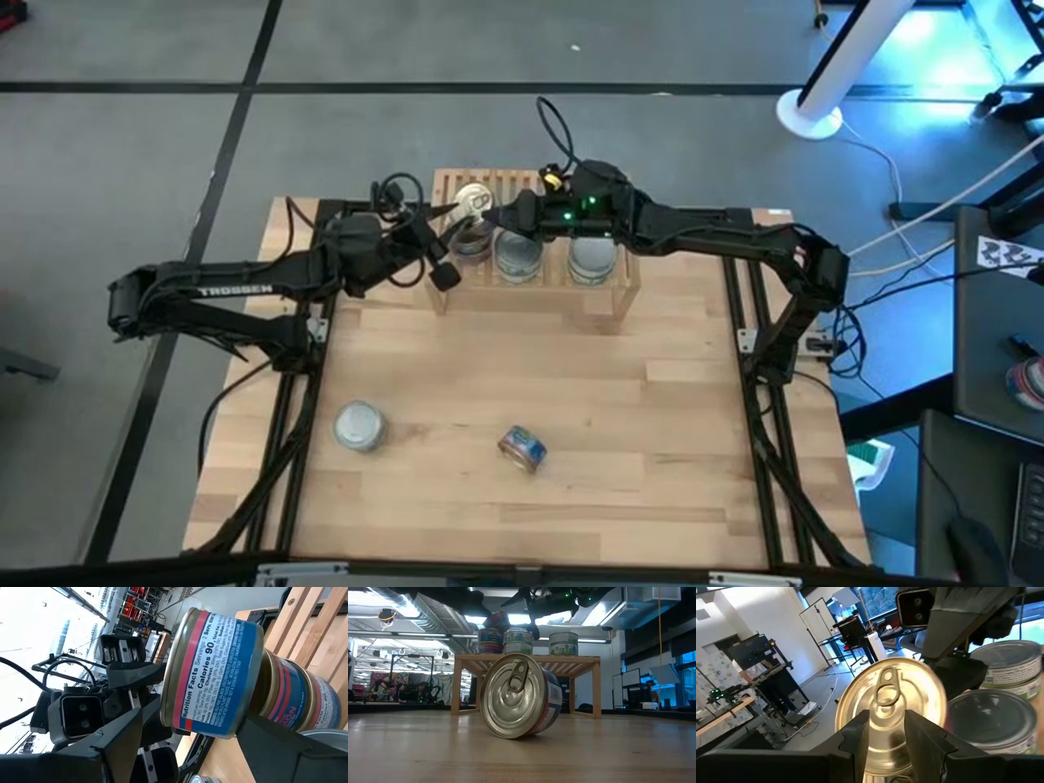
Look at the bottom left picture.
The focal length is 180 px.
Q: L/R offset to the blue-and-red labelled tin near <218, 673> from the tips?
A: 1.3 centimeters to the right
